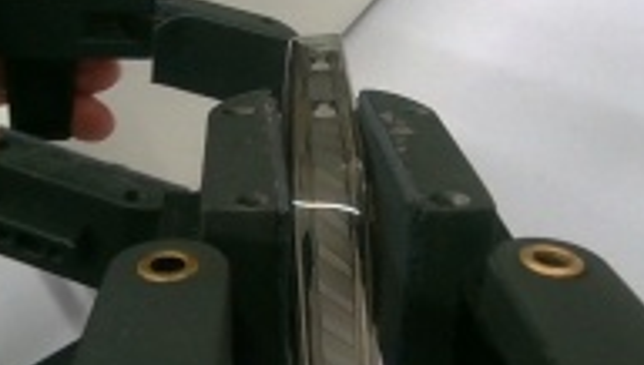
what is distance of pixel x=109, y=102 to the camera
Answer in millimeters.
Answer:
roughly 307 mm
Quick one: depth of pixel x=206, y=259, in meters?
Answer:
roughly 0.072 m
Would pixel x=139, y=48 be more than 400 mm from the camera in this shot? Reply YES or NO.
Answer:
NO
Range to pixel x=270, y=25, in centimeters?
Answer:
roughly 18.8 cm
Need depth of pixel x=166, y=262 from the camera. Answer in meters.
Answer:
roughly 0.073 m
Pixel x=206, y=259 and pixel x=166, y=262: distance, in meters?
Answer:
roughly 0.004 m
